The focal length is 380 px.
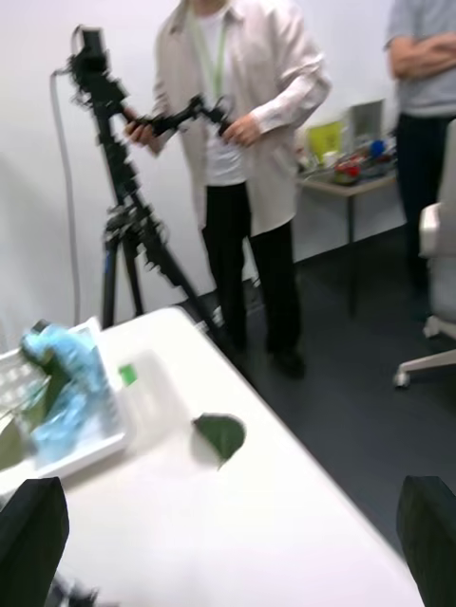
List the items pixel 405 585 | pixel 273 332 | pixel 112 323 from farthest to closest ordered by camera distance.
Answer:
1. pixel 273 332
2. pixel 112 323
3. pixel 405 585

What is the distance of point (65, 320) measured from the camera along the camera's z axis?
2.355 m

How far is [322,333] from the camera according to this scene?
78.98 inches

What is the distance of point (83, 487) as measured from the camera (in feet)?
1.825

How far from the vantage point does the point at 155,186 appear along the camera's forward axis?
2.211 meters

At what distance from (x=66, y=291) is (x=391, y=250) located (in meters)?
2.233

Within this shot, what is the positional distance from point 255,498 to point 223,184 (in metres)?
1.152

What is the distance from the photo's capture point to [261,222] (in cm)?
147.5

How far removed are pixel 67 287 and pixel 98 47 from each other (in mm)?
1694

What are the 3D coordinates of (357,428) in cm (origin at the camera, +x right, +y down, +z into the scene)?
(52.2, 48.0, 144.3)

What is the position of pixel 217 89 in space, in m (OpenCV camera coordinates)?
(-0.020, -0.704, 1.209)

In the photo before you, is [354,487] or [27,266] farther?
[27,266]

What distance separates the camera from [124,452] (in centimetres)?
59.9

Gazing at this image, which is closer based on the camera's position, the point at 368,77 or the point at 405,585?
the point at 405,585

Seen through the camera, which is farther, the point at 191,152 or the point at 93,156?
the point at 93,156

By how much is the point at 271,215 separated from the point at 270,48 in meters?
0.546

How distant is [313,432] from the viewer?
4.808ft

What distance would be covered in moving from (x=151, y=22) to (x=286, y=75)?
3.783 ft

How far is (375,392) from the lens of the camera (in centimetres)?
158.0

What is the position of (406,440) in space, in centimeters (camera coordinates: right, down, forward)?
(66.7, 49.7, 135.2)

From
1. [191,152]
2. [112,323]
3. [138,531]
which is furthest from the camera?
[191,152]

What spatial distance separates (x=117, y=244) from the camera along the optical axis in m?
1.090

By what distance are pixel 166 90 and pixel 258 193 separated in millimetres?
480
